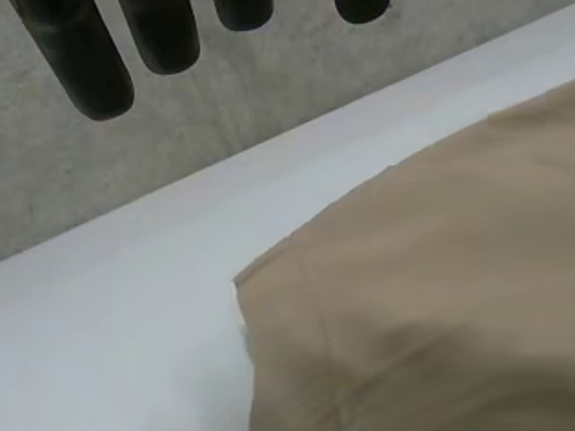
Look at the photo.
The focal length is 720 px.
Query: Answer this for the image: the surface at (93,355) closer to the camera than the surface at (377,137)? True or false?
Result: true
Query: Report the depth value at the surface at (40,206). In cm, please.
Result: The surface at (40,206) is at a depth of 69.6 cm.
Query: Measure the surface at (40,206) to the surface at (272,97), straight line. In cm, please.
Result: The distance separating the surface at (40,206) and the surface at (272,97) is roughly 24.7 cm.
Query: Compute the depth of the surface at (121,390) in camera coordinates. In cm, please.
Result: The photo places the surface at (121,390) at a depth of 33.7 cm.
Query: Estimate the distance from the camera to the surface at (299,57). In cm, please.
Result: In this image, the depth of the surface at (299,57) is roughly 75.0 cm.
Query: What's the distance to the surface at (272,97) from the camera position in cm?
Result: The photo places the surface at (272,97) at a depth of 74.9 cm.
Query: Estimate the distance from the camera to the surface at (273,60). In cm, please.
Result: The estimated depth of the surface at (273,60) from the camera is 74.2 cm.
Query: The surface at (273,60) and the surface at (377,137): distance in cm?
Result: A straight line from the surface at (273,60) to the surface at (377,137) would be 18.6 cm long.
